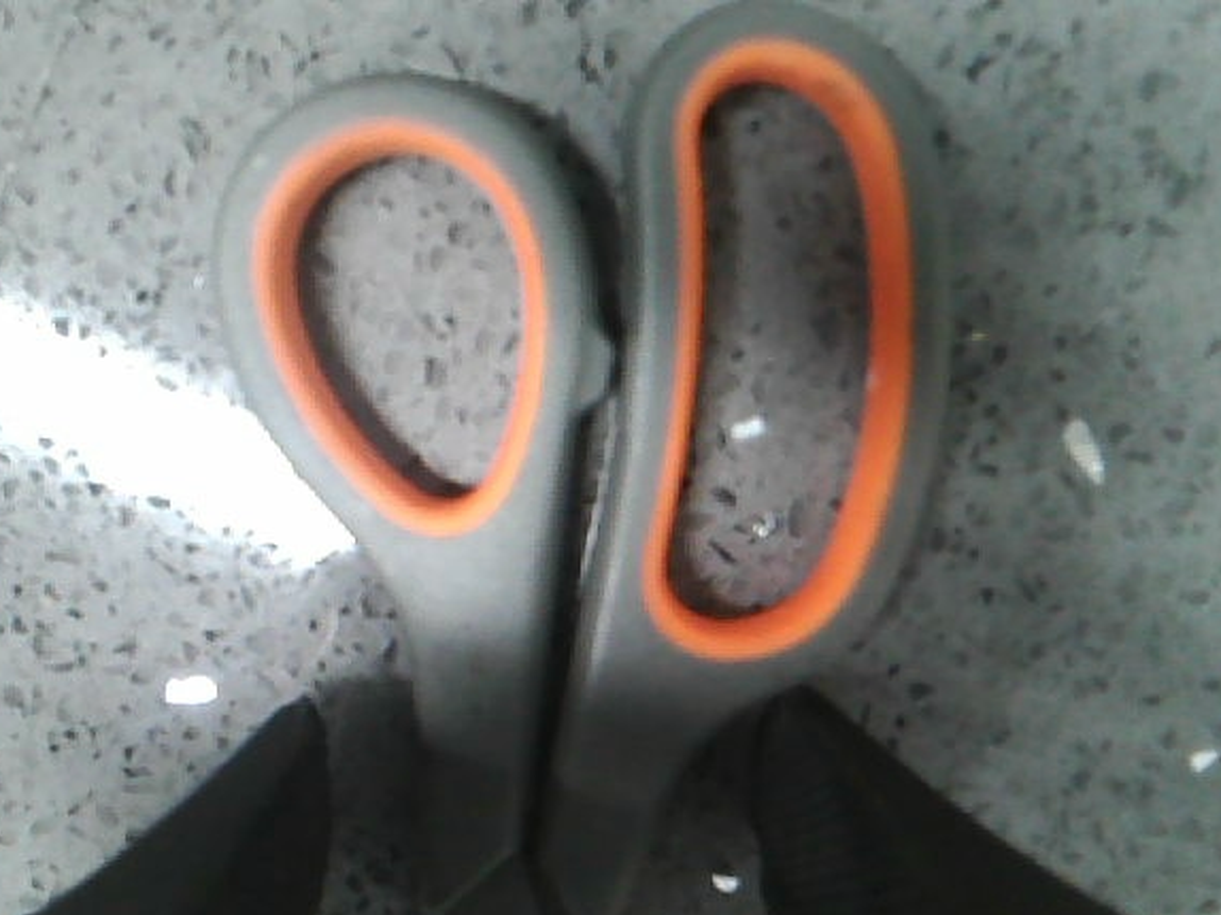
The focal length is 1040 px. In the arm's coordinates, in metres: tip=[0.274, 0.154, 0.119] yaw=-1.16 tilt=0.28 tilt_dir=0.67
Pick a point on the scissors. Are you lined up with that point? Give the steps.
Scissors: at (562, 713)
Spot straight below the gripper: (561, 768)
Gap right in the picture ≈ 0.001 m
Gap up in the picture ≈ 0.006 m
Picture right, in the arm's axes = (cos(yaw), sin(yaw)) = (cos(-1.16), sin(-1.16)) = (0.399, -0.917)
Picture up, in the arm's axes = (-sin(yaw), cos(yaw)) = (0.917, 0.399)
Move = gap right * picture right + gap up * picture up = 0.001 * (0.399, -0.917) + 0.006 * (0.917, 0.399) = (0.006, 0.001) m
Target = tip + move = (0.274, 0.154) + (0.006, 0.001) = (0.280, 0.155) m
Length of the move = sqrt(0.006^2 + 0.001^2) = 0.006 m
Lined up (within 0.02 m)? 0.006 < 0.02, so yes
